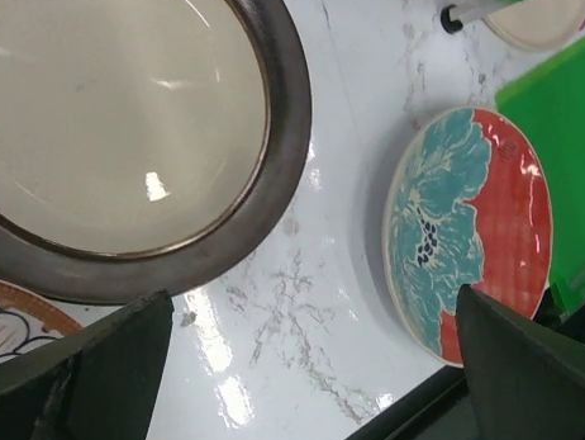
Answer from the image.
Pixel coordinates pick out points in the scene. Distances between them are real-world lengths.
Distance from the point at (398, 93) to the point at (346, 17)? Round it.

Straight line: 7 centimetres.

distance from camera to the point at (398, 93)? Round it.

The depth is 40 centimetres.

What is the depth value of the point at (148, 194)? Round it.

Approximately 29 centimetres.

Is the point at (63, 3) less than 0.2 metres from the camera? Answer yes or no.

no

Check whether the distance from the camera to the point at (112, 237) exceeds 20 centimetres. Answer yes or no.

yes

